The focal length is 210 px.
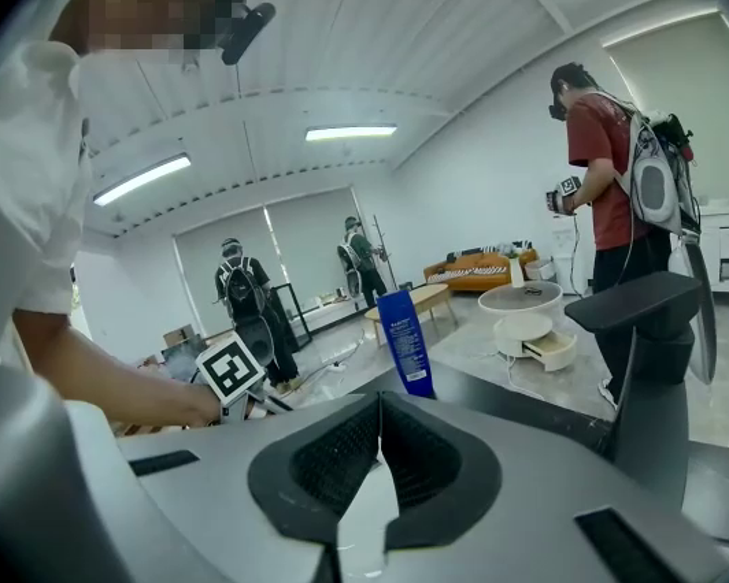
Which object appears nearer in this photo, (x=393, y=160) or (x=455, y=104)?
(x=455, y=104)

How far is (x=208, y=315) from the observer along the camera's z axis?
3231mm

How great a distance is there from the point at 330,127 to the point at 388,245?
8.492ft

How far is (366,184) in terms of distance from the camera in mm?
3959

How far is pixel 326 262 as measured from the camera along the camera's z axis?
3.965m

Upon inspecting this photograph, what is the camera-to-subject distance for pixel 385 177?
13.431 feet

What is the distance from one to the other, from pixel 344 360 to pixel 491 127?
3.596m

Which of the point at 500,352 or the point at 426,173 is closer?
the point at 500,352

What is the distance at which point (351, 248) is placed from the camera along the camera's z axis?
3.187m

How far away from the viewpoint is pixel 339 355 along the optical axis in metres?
2.538

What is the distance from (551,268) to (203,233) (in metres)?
5.112

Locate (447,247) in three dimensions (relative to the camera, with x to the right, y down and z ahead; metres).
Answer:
(1.549, -0.840, 3.640)

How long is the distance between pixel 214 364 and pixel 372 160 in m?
4.555

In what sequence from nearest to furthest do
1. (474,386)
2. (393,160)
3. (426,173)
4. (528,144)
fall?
(474,386), (528,144), (426,173), (393,160)

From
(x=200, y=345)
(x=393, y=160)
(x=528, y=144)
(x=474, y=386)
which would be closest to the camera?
(x=474, y=386)

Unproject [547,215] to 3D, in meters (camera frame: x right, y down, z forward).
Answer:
(2.210, -0.935, 1.889)

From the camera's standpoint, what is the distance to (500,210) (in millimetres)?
2449

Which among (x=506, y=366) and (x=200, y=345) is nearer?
(x=506, y=366)

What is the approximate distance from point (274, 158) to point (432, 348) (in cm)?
340.5

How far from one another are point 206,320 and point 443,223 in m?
4.617

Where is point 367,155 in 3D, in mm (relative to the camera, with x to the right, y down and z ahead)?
(33, -2606, 3528)

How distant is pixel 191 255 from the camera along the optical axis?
3062 millimetres

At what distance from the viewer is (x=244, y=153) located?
2.335 metres
